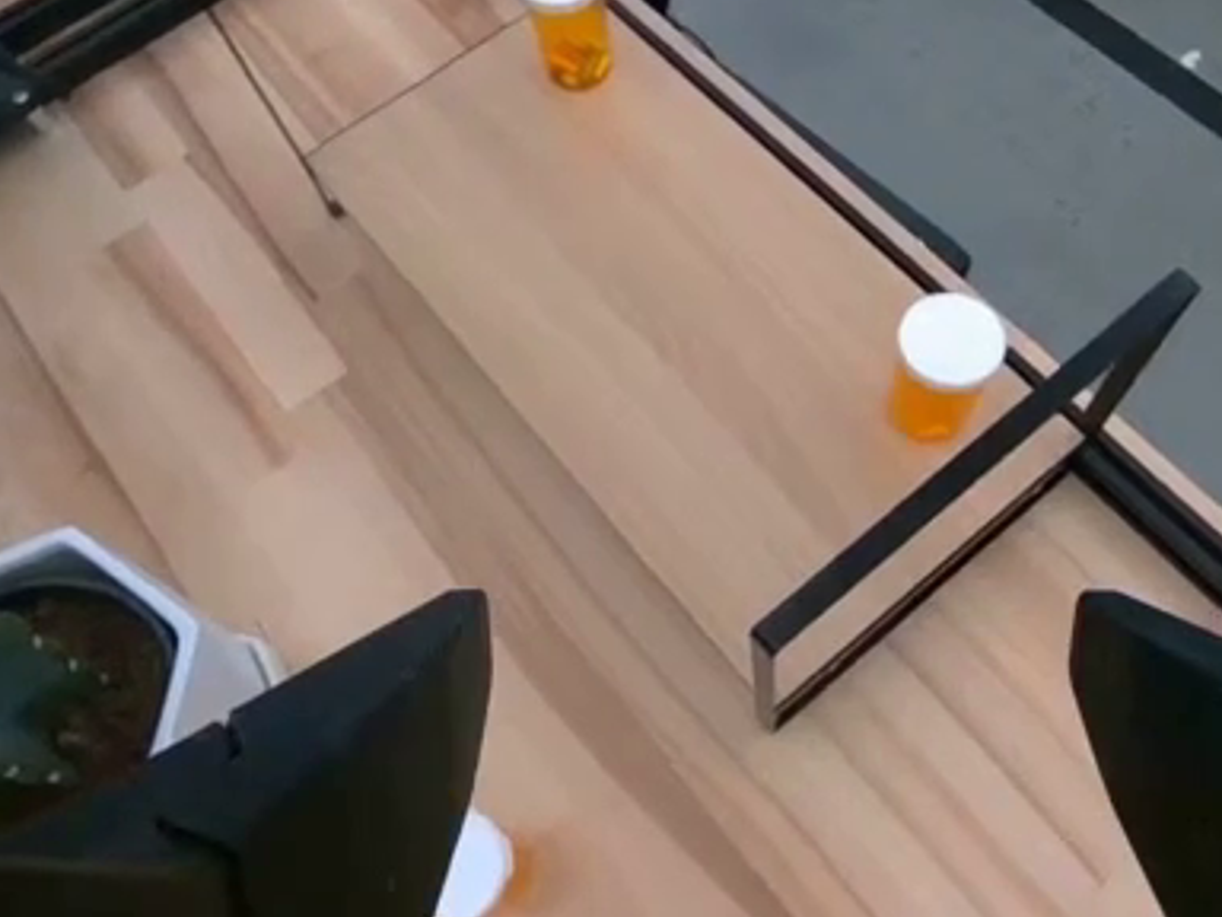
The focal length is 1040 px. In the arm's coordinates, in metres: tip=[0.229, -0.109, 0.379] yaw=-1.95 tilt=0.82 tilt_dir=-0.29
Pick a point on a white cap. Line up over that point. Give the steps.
White cap: at (953, 335)
Where the gripper would land: (798, 879)
Offset right in the image ≈ 0.075 m
Offset up in the image ≈ 0.205 m
Image right, in the arm's axes = (cos(yaw), sin(yaw)) = (cos(-1.95), sin(-1.95)) = (-0.370, -0.929)
Image up, in the arm's axes = (-sin(yaw), cos(yaw)) = (0.929, -0.370)
Move = offset right × image right + offset up × image up = 0.075 × (-0.370, -0.929) + 0.205 × (0.929, -0.370) = (0.163, -0.146) m
Goal = tip + move = (0.229, -0.109) + (0.163, -0.146) = (0.392, -0.255) m
Distance to move = √(0.163² + (-0.146)²) = 0.219 m
Lined up to begin with (within 0.02 m)? 0.219 ≥ 0.02, so no
